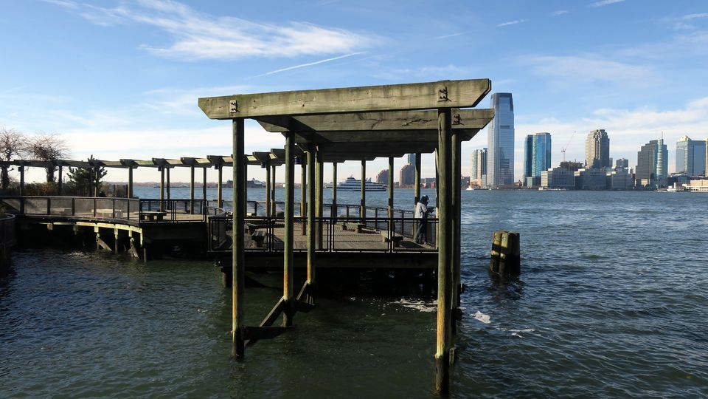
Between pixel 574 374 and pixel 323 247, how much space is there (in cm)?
736

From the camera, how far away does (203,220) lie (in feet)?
71.3

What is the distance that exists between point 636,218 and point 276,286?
65.7 meters

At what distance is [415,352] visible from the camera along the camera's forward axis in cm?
1033

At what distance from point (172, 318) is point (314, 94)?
7.56 m

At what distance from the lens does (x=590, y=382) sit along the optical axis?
9.49 m

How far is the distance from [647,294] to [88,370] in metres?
18.2

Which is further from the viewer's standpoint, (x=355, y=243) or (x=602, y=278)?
(x=602, y=278)

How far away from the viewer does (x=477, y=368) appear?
9898 millimetres

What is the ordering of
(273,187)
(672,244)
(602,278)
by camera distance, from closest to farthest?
(602,278) < (273,187) < (672,244)

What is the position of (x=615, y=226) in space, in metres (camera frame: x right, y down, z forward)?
(28.25, 2.91, 52.25)

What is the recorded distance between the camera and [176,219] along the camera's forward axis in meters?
23.1

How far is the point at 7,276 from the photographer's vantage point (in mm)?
17734

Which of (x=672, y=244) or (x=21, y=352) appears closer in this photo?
(x=21, y=352)

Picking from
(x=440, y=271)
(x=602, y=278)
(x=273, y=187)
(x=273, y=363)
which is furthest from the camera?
(x=273, y=187)

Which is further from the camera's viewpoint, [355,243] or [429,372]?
[355,243]

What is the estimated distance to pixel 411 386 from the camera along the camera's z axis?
865 cm

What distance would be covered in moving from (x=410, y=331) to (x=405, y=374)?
2.55 m

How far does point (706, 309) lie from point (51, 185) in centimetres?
4131

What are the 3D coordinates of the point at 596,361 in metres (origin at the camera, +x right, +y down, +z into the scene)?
(5.32, 3.56, 10.62)

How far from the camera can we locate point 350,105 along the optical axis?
8.33 m

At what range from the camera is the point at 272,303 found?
1419 centimetres

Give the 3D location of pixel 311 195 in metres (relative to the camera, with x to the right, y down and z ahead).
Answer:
(-1.06, -0.10, 12.12)
